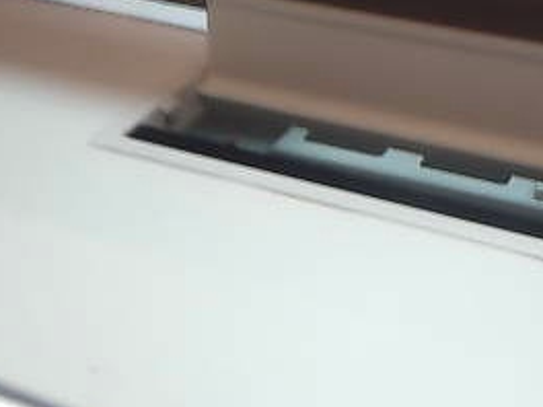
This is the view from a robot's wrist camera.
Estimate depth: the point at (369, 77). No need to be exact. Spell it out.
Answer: Fifty-four centimetres.
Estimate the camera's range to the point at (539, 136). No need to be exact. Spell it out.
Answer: Fifty centimetres.
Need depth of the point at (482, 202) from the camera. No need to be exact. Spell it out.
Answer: Forty-seven centimetres.
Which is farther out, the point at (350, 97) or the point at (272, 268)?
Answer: The point at (350, 97).
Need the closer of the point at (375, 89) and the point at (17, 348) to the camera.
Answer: The point at (17, 348).
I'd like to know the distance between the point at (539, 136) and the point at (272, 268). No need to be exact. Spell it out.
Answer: Eighteen centimetres.
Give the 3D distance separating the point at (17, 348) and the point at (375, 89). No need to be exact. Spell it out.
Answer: Twenty-five centimetres.
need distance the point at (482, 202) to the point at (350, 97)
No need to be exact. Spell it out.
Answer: Twelve centimetres.
